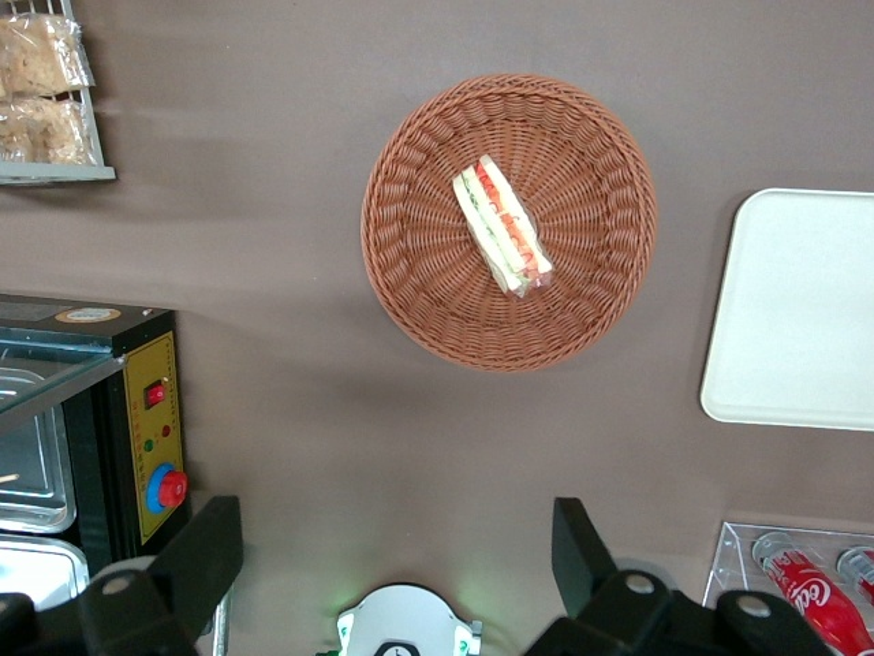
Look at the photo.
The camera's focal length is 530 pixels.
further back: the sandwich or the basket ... The basket
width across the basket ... 29 centimeters
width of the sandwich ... 6 centimeters
